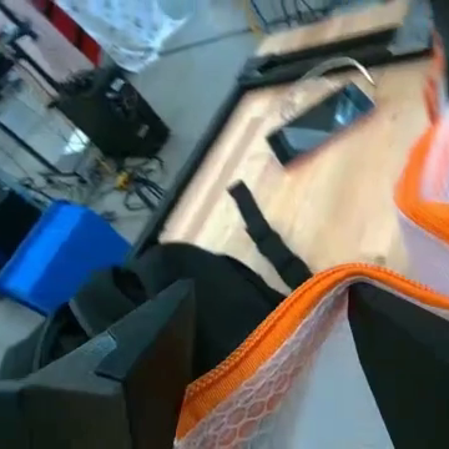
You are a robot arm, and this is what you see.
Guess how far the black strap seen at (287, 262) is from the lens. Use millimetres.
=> The camera is separated from the black strap seen at (287, 262) by 459 mm.
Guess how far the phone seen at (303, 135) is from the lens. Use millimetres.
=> The camera is separated from the phone seen at (303, 135) by 572 mm.
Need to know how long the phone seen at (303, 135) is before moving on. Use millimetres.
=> From one end to the other, the phone seen at (303, 135) is roughly 149 mm.
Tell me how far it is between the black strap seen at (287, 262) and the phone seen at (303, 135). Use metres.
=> The segment joining the black strap seen at (287, 262) and the phone seen at (303, 135) has a length of 0.208 m.
